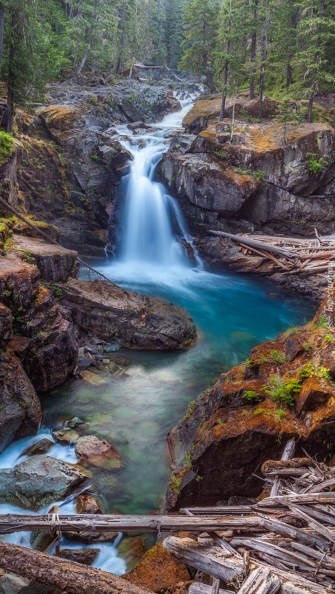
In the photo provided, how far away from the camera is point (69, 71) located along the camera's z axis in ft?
93.8

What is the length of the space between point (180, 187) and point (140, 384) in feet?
45.7

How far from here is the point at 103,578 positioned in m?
2.54

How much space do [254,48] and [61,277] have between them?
24392mm

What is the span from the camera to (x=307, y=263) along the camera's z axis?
17391mm

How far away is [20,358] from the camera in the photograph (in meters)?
7.50

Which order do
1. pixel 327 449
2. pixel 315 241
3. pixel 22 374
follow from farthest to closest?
pixel 315 241 > pixel 22 374 > pixel 327 449

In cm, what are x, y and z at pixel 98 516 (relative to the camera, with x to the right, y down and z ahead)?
(-81, 258, 378)

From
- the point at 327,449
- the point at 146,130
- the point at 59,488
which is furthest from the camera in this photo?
the point at 146,130

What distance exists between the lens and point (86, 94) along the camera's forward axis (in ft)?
81.5

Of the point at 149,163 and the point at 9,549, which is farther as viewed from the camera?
the point at 149,163

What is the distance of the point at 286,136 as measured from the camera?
1933 cm

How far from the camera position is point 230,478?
450 cm

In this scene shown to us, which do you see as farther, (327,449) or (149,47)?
(149,47)

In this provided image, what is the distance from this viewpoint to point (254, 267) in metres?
18.9

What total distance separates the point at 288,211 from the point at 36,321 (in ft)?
53.8

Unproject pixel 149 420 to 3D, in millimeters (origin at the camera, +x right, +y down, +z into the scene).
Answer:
(-462, 3114, 8133)

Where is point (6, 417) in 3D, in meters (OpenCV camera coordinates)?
(-3.23, 2.42, 6.45)

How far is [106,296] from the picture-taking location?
11633 mm

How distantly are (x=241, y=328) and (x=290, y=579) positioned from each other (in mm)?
11618

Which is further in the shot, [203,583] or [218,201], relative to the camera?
[218,201]

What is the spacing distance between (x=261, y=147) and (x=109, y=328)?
15348 millimetres

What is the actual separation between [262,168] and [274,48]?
1253 centimetres
